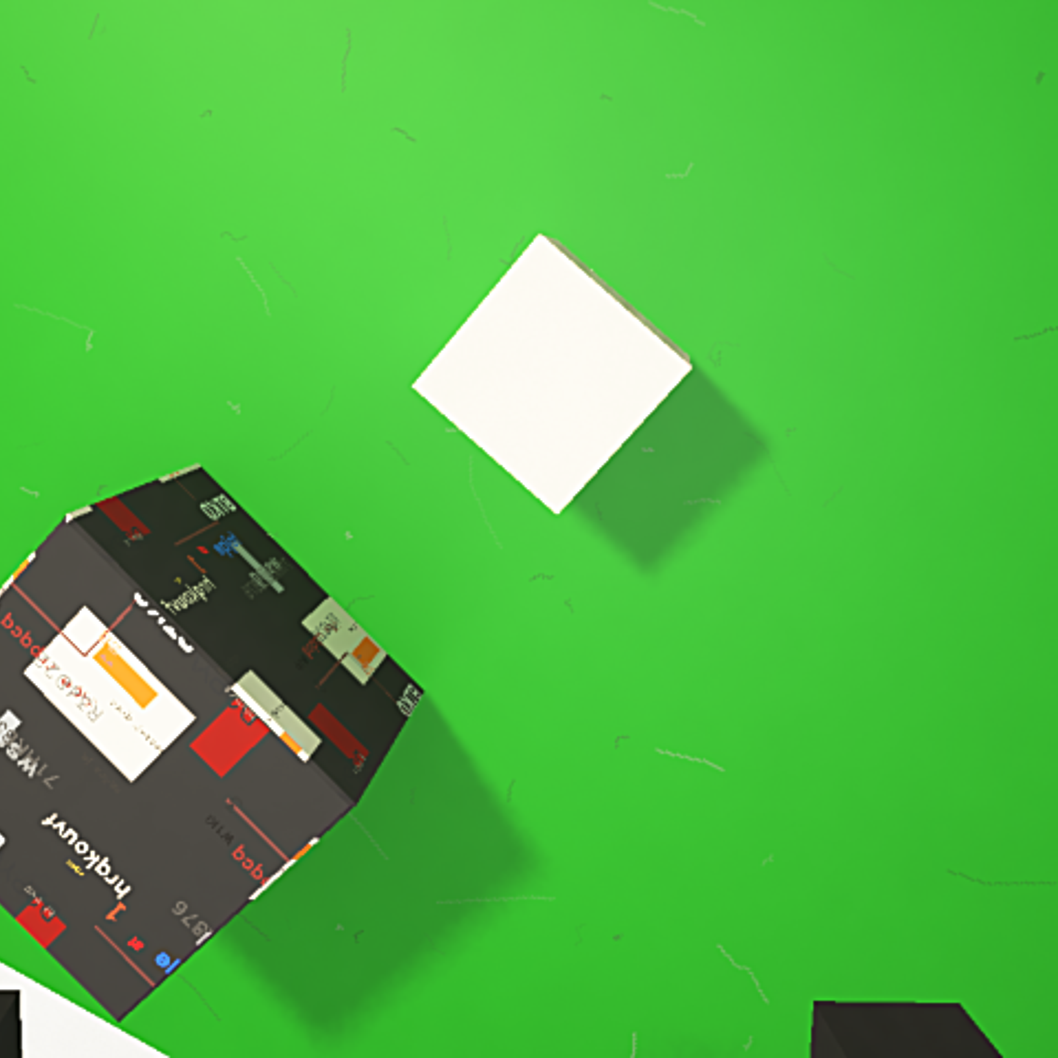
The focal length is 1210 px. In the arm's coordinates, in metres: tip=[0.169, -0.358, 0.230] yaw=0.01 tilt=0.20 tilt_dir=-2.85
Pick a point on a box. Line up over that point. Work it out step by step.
Box: at (142, 730)
Where the gripper would land: (558, 617)
Offset right in the picture ≈ -0.067 m
Offset up in the picture ≈ -0.007 m
Picture right, in the arm's axes = (cos(yaw), sin(yaw)) = (cos(0.01), sin(0.01)) = (1.000, 0.010)
Picture up, in the arm's axes = (-sin(yaw), cos(yaw)) = (-0.010, 1.000)
Move = offset right × picture right + offset up × picture up = -0.067 × (1.000, 0.010) + (-0.007) × (-0.010, 1.000) = (-0.067, -0.008) m
Target = tip + move = (0.169, -0.358) + (-0.067, -0.008) = (0.102, -0.366) m
Distance to move = √((-0.067)² + (-0.008)²) = 0.067 m
Lined up before the move (within 0.02 m)? 0.067 ≥ 0.02, so no
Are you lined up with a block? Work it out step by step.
Block: at (552, 371)
Where the gripper would land: (558, 617)
Offset right in the picture ≈ 0.000 m
Offset up in the picture ≈ 0.054 m
Picture right, in the arm's axes = (cos(yaw), sin(yaw)) = (cos(0.01), sin(0.01)) = (1.000, 0.010)
Picture up, in the arm's axes = (-sin(yaw), cos(yaw)) = (-0.010, 1.000)
Move = offset right × picture right + offset up × picture up = 0.000 × (1.000, 0.010) + 0.054 × (-0.010, 1.000) = (-0.001, 0.054) m
Target = tip + move = (0.169, -0.358) + (-0.001, 0.054) = (0.168, -0.304) m
Distance to move = √((-0.001)² + 0.054²) = 0.054 m
Lined up (within 0.02 m)? 0.054 ≥ 0.02, so no
